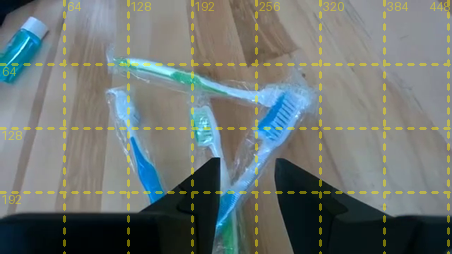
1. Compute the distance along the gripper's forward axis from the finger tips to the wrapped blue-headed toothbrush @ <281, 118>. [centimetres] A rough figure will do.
4 centimeters
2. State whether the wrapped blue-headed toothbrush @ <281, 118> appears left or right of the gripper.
Right
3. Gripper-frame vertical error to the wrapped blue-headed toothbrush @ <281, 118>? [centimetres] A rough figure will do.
1 centimeter up
